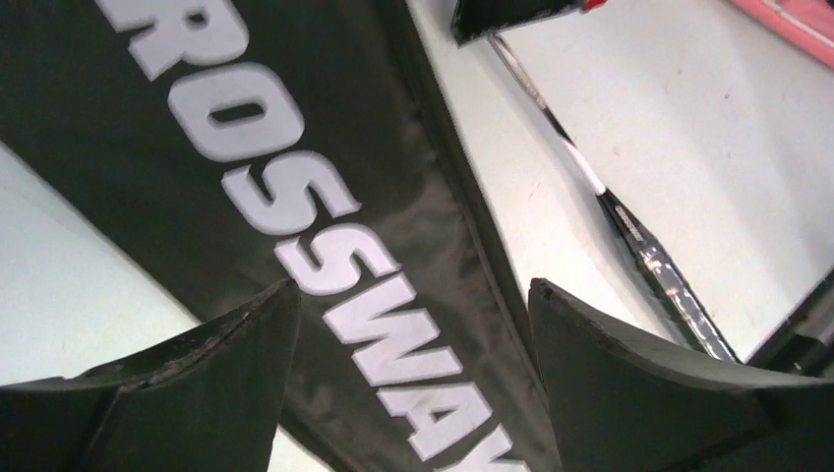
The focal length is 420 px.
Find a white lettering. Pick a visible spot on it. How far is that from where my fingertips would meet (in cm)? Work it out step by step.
Where the fingertips would meet: pixel (414, 288), depth ≈ 14.9 cm
White lettering: pixel (455, 400), depth ≈ 25.3 cm
Ahead = object depth - fingertip depth = 25.3 - 14.9 = 10.4 cm
Right of the fingertips ≈ 2.4 cm
Down from the fingertips ≈ 8.0 cm
Total distance = √(ahead² + right² + down²) = √(10.4² + 2.4² + 8.0²) = 13.3 cm
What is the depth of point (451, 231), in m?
0.250
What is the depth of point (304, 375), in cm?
23.7
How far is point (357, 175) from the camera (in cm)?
23.6
